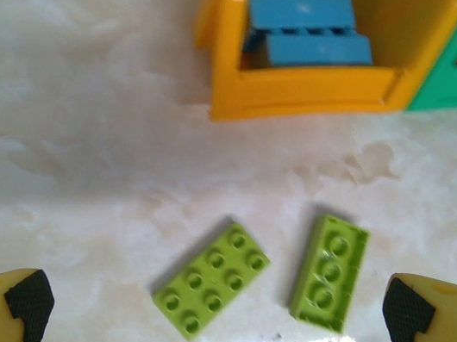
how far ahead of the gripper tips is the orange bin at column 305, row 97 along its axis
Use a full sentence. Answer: For the fingertips to be even with the orange bin at column 305, row 97, the arm must advance 11.2 centimeters.
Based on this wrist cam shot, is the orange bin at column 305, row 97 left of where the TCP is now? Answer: No.
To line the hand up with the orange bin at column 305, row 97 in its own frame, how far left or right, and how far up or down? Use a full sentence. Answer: To line the gripper up with the orange bin at column 305, row 97 in its own frame, it should move 4.8 centimeters right and 2.4 centimeters up.
